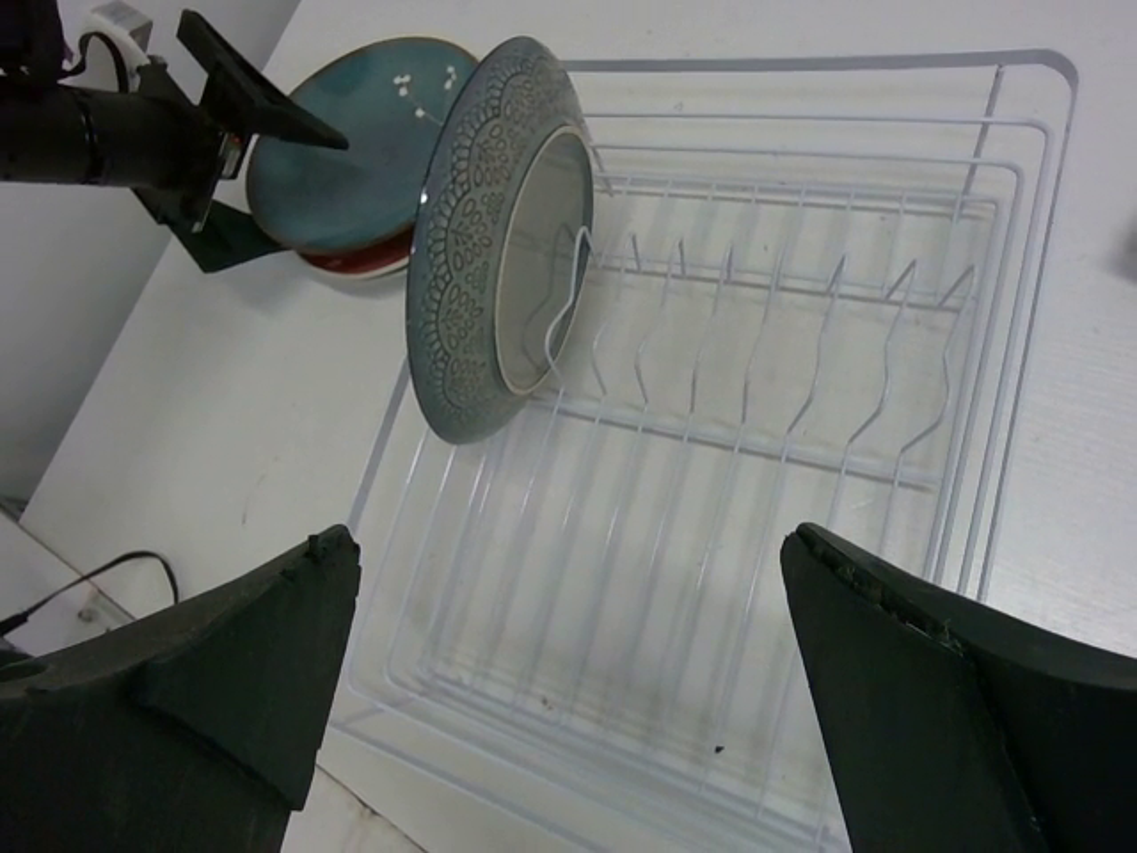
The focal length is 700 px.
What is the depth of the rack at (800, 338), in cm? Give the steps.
True span ≈ 50.2 cm
Opposite edges: (627, 813), (754, 61)
Apparent span = √((754 - 627)² + (813 - 61)²) = 763 px
Depth = focal length × true span / apparent span = 700 × 50.2 / 763 = 46.1 cm
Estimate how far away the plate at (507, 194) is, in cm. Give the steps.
True span ≈ 19.7 cm
Opposite edges: (470, 442), (533, 40)
Apparent span = √((533 - 470)² + (442 - 40)²) = 407 px
Depth = focal length × true span / apparent span = 700 × 19.7 / 407 = 33.9 cm
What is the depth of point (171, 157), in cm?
44.7
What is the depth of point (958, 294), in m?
0.407
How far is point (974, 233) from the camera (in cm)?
41.3
